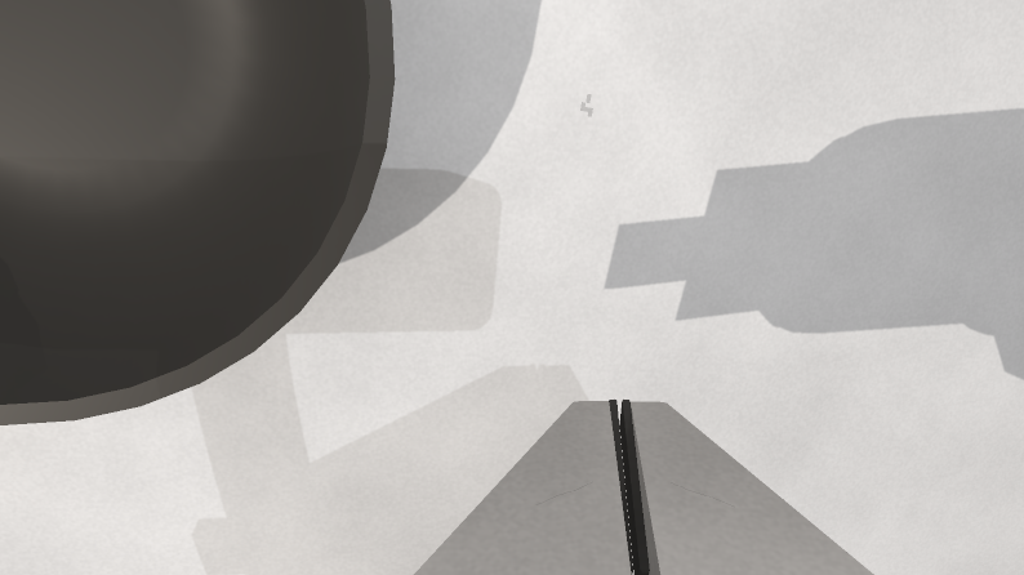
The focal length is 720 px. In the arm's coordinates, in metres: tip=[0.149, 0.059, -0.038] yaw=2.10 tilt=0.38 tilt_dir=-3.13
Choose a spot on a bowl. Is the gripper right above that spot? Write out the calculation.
Bowl: pixel (174, 186)
Where the gripper would land: (561, 315)
Offset right in the picture ≈ -0.062 m
Offset up in the picture ≈ 0.026 m
Picture right, in the arm's axes = (cos(yaw), sin(yaw)) = (cos(2.10), sin(2.10)) = (-0.505, 0.863)
Picture up, in the arm's axes = (-sin(yaw), cos(yaw)) = (-0.863, -0.505)
Move = offset right × picture right + offset up × picture up = -0.062 × (-0.505, 0.863) + 0.026 × (-0.863, -0.505) = (0.009, -0.067) m
Target = tip + move = (0.149, 0.059) + (0.009, -0.067) = (0.158, -0.008) m
Length of the move = √(0.009² + (-0.067)²) = 0.068 m
Lined up (within 0.02 m)? 0.068 ≥ 0.02, so no
